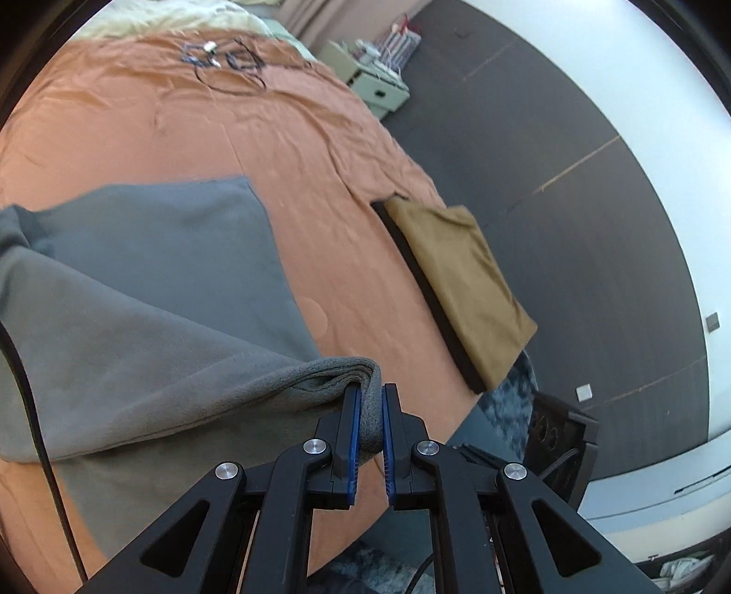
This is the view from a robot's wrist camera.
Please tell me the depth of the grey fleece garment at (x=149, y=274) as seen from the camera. 19.6 cm.
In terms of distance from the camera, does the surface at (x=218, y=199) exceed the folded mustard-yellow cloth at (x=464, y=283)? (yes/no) No.
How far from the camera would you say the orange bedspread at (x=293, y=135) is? 42.1 cm.
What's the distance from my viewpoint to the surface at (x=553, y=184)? 103.2 cm.
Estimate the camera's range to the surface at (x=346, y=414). 9.3 cm.
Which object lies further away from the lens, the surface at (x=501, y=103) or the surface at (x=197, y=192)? The surface at (x=501, y=103).
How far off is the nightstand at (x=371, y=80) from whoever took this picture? 108.4 cm.
